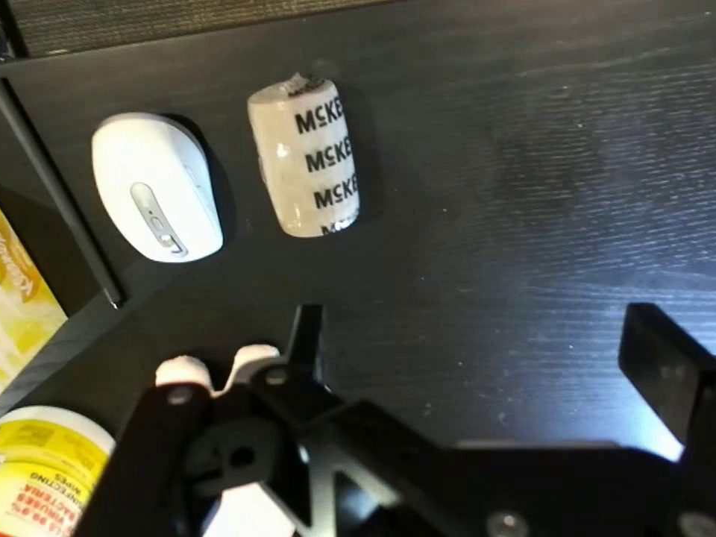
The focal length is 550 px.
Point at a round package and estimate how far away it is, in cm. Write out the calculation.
Pixel: (297, 114)
Edge pixels: (289, 80), (323, 234)
Apparent span = sqrt((323 - 289)^2 + (234 - 80)^2) = 158 px
Real span: about 8.4 cm
Depth = focal length * real span / apparent span = 550 * 8.4 / 158 = 29.2 cm
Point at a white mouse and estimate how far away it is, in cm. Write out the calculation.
Pixel: (151, 166)
Edge pixels: (138, 112), (170, 262)
Apparent span = sqrt((170 - 138)^2 + (262 - 112)^2) = 153 px
Real span: about 9.3 cm
Depth = focal length * real span / apparent span = 550 * 9.3 / 153 = 33.4 cm
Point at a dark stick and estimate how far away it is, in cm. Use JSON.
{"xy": [1, 92], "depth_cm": 31.6}
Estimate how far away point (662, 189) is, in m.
0.346
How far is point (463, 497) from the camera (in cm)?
7.3
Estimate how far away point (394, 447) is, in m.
0.087
